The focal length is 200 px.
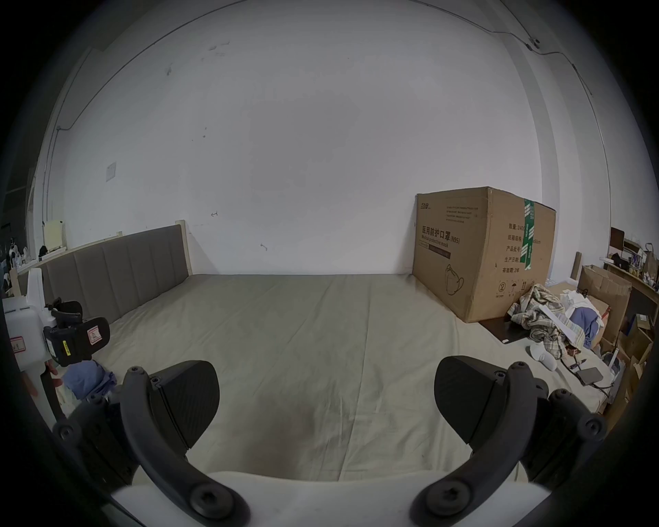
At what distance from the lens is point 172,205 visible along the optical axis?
1050mm

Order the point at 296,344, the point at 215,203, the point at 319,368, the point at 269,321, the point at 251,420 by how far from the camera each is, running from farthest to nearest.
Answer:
the point at 215,203
the point at 269,321
the point at 296,344
the point at 319,368
the point at 251,420

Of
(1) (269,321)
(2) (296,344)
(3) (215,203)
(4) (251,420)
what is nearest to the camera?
(4) (251,420)

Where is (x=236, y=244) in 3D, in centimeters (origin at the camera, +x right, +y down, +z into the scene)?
(-57.7, -12.1, 112.8)

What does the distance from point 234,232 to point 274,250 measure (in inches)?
11.03

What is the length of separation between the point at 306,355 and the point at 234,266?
35.51 inches

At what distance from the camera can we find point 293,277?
3.585ft

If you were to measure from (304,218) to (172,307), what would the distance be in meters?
0.835

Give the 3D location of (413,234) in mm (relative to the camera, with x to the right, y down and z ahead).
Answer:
(508, -180, 1109)

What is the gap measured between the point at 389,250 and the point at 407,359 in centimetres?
77.6

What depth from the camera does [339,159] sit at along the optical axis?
3.244 feet

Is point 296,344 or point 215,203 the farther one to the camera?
point 215,203

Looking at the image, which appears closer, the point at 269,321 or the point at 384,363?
the point at 384,363

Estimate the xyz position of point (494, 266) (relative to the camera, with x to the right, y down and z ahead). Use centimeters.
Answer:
(58.4, 0.7, 53.2)

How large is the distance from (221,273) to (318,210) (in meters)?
0.763

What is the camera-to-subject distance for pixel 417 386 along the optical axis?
1.185 ft

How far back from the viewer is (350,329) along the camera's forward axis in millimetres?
604

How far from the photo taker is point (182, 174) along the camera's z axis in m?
0.994

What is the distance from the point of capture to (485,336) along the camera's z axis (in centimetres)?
49.6

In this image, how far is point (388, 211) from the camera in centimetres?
107.1

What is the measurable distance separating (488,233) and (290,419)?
757mm

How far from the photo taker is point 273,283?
39.28 inches

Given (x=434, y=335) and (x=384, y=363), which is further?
(x=434, y=335)
